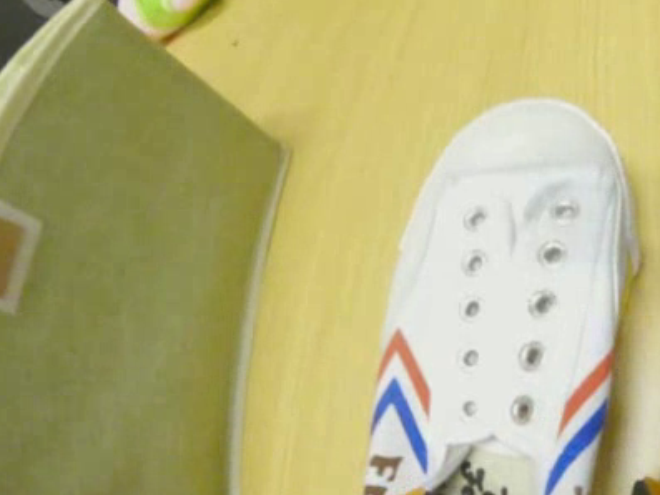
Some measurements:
### The storage box located at (x=88, y=326) or the spot at pixel (x=394, y=180): which one is nearer the camera?
storage box located at (x=88, y=326)

### Determine the distance from the spot at pixel (x=524, y=296) to the storage box located at (x=88, y=326). In inches, please.
6.7

### Q: distance between the spot at pixel (x=409, y=271) and the spot at pixel (x=175, y=191)? In inches, please.
4.9

